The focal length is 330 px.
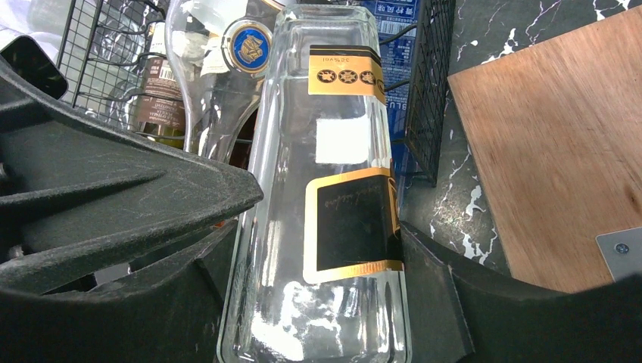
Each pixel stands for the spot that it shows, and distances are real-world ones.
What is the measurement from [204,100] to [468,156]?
0.237 metres

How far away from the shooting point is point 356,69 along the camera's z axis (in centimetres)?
16.1

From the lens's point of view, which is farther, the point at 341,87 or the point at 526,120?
the point at 526,120

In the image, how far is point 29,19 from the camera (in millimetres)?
417

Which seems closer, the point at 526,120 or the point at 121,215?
the point at 121,215

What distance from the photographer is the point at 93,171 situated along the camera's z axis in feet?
0.367

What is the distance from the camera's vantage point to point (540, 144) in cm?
27.6

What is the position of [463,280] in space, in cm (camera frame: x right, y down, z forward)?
(3.3, 2.2, 7.6)

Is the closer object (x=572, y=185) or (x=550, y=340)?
(x=550, y=340)

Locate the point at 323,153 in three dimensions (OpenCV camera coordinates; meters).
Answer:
(0.001, -0.013, 0.138)

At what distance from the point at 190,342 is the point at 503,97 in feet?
1.023

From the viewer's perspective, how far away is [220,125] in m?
0.222

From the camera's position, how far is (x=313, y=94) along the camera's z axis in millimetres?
153

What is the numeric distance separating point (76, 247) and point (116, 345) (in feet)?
0.167

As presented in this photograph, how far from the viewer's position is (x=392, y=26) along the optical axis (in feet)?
0.915

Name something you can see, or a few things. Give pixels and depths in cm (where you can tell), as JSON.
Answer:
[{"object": "wooden board", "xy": [553, 144], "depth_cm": 27.3}, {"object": "wine bottle", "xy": [333, 151], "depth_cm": 13.8}, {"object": "rack", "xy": [428, 83]}]

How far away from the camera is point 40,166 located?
10.9 cm

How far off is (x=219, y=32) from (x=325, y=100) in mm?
106
